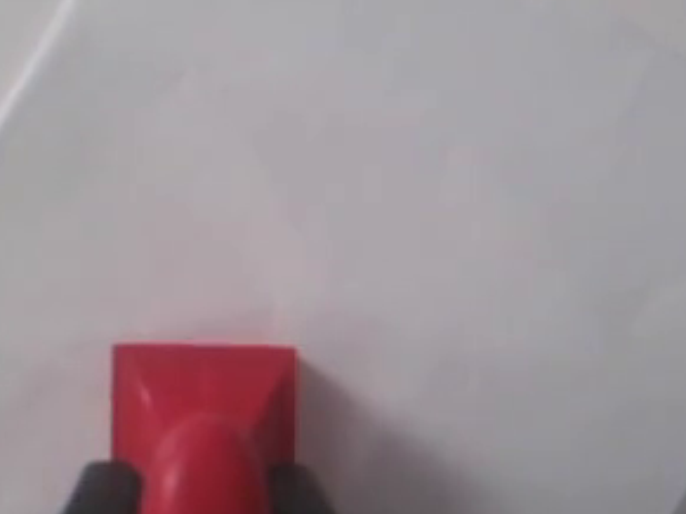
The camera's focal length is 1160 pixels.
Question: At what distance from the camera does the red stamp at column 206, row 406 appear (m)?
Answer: 0.117 meters

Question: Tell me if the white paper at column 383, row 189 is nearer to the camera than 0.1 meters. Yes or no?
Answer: no

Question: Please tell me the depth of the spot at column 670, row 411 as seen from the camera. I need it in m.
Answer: 0.156 meters

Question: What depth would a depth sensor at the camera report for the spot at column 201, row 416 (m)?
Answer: 0.109 meters

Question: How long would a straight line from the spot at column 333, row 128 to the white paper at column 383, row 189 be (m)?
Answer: 0.010 meters

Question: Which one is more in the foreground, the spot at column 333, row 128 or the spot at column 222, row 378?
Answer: the spot at column 222, row 378

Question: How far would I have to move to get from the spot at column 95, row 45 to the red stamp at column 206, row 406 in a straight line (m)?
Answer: 0.056 meters

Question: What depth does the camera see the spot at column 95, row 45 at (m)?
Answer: 0.149 meters

